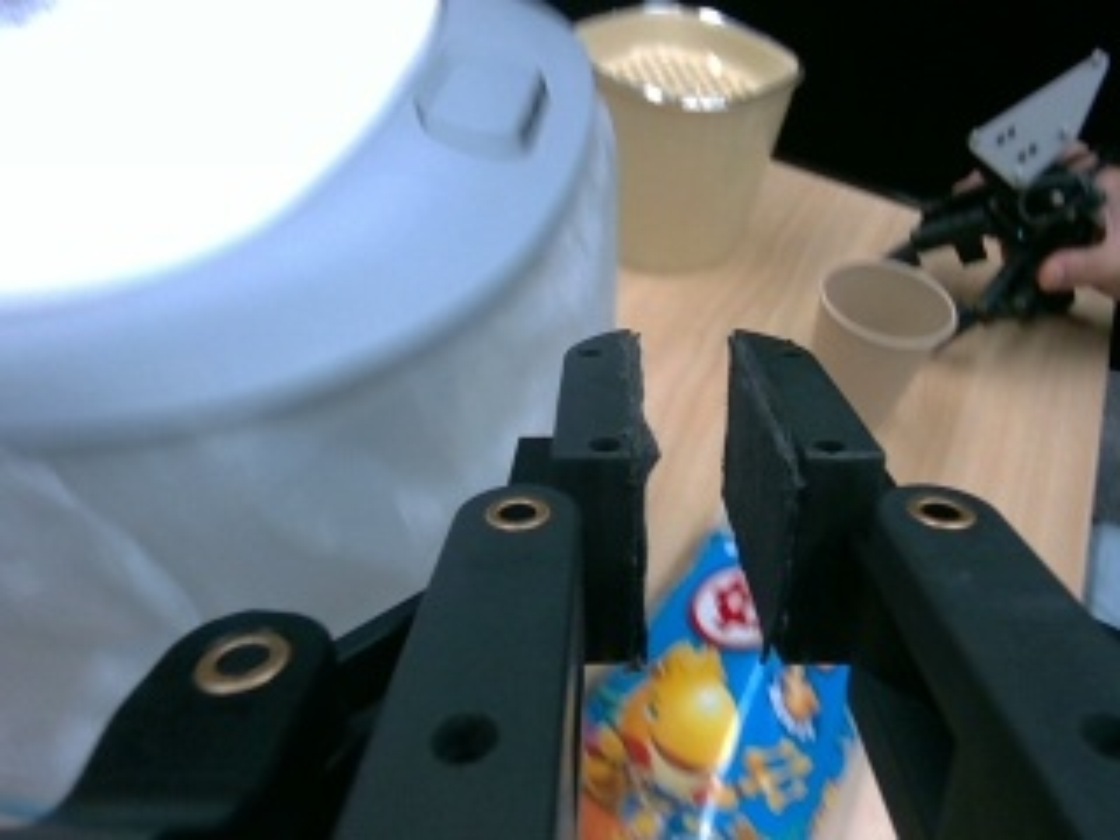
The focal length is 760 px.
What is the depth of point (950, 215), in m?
0.52
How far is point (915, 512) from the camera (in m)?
0.08
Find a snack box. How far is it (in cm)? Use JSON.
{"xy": [719, 736], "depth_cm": 26.0}
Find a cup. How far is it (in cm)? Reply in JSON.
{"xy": [880, 341], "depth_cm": 38.6}
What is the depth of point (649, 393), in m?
0.46
